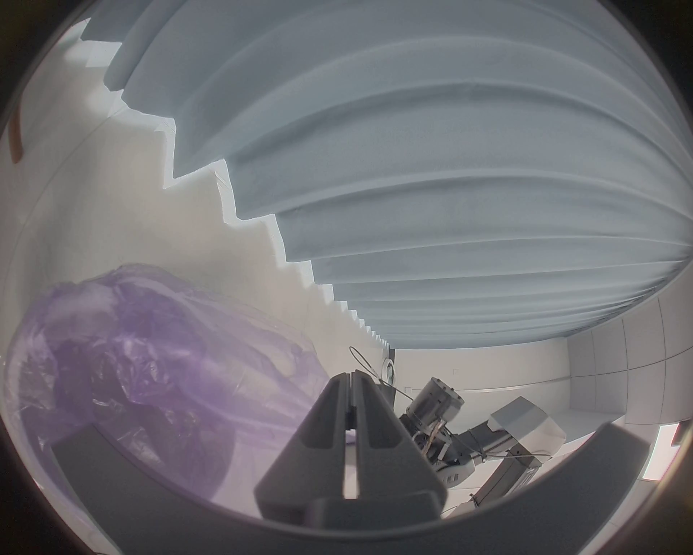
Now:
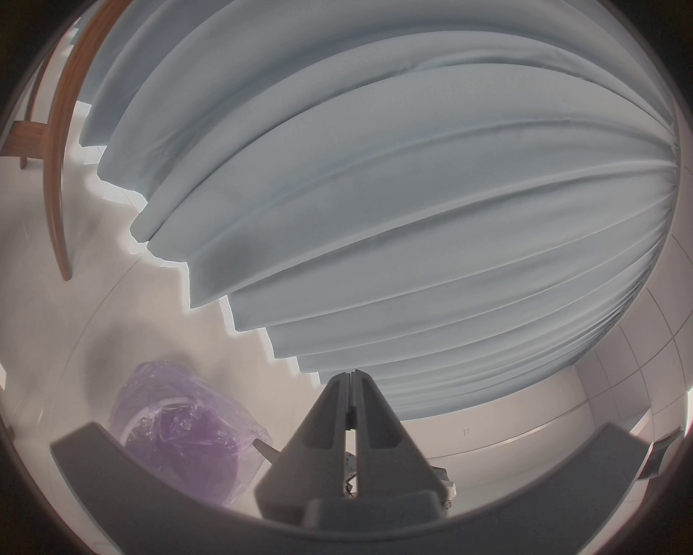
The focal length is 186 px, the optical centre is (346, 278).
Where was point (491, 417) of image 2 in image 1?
[481, 362]
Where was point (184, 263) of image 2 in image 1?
[170, 121]
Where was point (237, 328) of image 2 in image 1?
[240, 215]
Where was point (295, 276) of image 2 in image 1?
[339, 127]
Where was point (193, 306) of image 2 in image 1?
[175, 175]
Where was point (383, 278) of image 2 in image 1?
[478, 144]
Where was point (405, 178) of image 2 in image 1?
out of view
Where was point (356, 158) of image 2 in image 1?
out of view
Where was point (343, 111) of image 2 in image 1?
out of view
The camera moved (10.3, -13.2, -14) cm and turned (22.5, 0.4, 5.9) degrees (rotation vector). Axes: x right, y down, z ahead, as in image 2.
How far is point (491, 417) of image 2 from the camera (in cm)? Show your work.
Same point in image 1: (481, 362)
Lens distortion: too large to triangulate
Depth ≈ 169.0 cm
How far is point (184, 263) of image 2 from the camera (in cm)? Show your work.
Same point in image 1: (170, 121)
Lens distortion: too large to triangulate
Depth ≈ 44.7 cm
